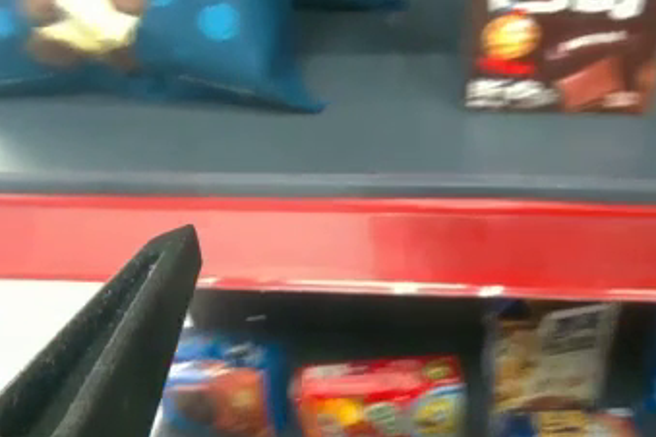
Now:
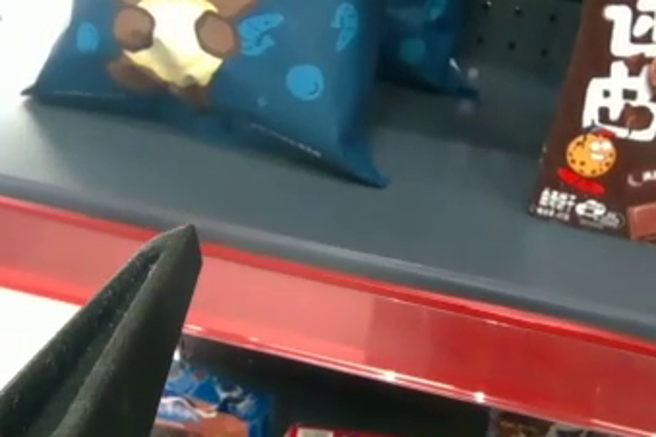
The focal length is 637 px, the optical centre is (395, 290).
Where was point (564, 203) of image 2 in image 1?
[493, 91]
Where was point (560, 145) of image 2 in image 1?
[476, 34]
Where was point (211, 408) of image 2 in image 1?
[225, 365]
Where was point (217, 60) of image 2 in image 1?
[134, 19]
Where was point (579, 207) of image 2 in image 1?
[509, 92]
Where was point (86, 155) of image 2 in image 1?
[30, 139]
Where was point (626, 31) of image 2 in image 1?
out of view
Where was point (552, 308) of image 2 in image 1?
[495, 191]
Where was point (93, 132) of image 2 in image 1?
[34, 116]
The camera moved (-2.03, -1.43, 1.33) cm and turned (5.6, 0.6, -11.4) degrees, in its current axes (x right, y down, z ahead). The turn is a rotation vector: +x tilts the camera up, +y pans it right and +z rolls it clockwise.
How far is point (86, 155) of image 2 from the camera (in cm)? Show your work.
Match in image 1: (30, 139)
Lens distortion: small
With the camera's turn undone = (30, 139) rotated by (-5.6, -0.6, 11.4) degrees = (60, 134)
Parallax in x = 60 - 86 = -26 px
Pixels from centre = 60 - 395 = -335 px
Depth = (focal length * move right - pixels from centre * move ahead) / parallax = (637 * (-2.03) - (-335) * 1.33) / (-26) = (-1293.11 - (-445.55)) / (-26) = -847.56 / (-26) = 32.6 cm
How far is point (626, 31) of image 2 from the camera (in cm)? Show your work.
Match in image 1: out of view, so can't triangulate
Depth by eye ≈ 25.6 cm
